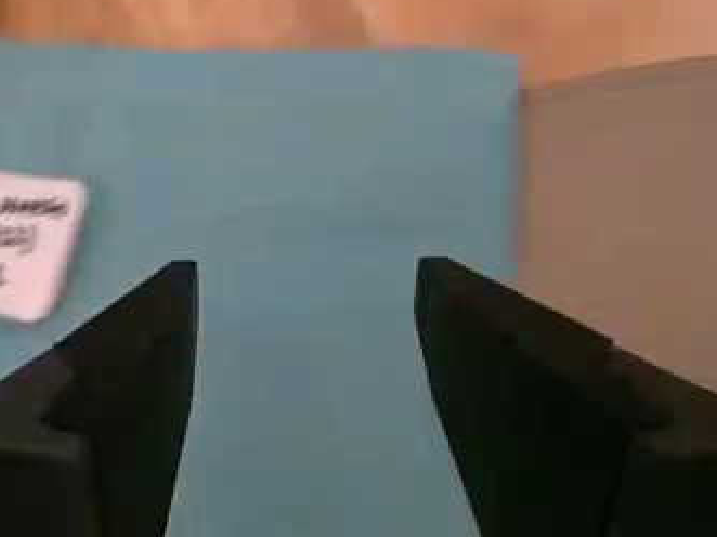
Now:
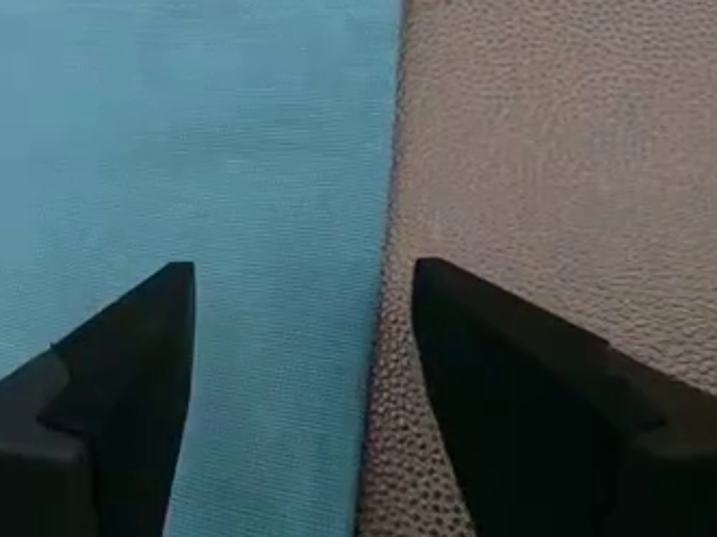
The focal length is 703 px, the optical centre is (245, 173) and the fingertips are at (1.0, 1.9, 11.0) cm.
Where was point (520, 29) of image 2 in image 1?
[624, 123]
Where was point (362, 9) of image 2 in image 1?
[481, 104]
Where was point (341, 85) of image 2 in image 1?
[462, 169]
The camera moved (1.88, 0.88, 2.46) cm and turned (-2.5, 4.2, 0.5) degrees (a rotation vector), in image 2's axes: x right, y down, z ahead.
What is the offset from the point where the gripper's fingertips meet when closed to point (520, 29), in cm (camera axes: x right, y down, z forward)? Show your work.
Same point in image 1: (624, 123)
Lens distortion: small
With the camera's turn undone = (624, 123) rotated by (2.5, -4.2, -0.5) degrees = (561, 91)
Disparity in y = 91 - 29 = 62 px
Pixels from centre = 91 - 173 = -82 px
Depth = (focal length * move down - pixels from centre * move ahead) / disparity = (703 * 0.88 - (-82) * 2.46) / 62 = (618.64 - (-201.72)) / 62 = 820.36 / 62 = 13.2 cm
Right of the camera = (x - centre x) * depth / focal length = (520 - 245) * 13.2 / 703 = 5.2 cm
Down from the camera = (y - centre y) * depth / focal length = (29 - 173) * 13.2 / 703 = -2.7 cm
From the fingertips = (right, down, depth) - fingertips = (5.2, -2.7, 13.2) - (1.0, 1.9, 11.0) = (4.2, -4.6, 2.2) cm
Between the fingers? no
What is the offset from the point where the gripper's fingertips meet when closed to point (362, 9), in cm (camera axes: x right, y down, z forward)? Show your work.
Same point in image 1: (481, 104)
Lens distortion: small
With the camera's turn undone = (481, 104) rotated by (2.5, -4.2, -0.5) degrees = (425, 73)
Disparity in y = 73 - 9 = 64 px
Pixels from centre = 73 - 173 = -100 px
Depth = (focal length * move down - pixels from centre * move ahead) / disparity = (703 * 0.88 - (-100) * 2.46) / 64 = (618.64 - (-246)) / 64 = 864.64 / 64 = 13.5 cm
Right of the camera = (x - centre x) * depth / focal length = (362 - 245) * 13.5 / 703 = 2.2 cm
Down from the camera = (y - centre y) * depth / focal length = (9 - 173) * 13.5 / 703 = -3.1 cm
From the fingertips = (right, down, depth) - fingertips = (2.2, -3.1, 13.5) - (1.0, 1.9, 11.0) = (1.2, -5.0, 2.5) cm
Between the fingers? no
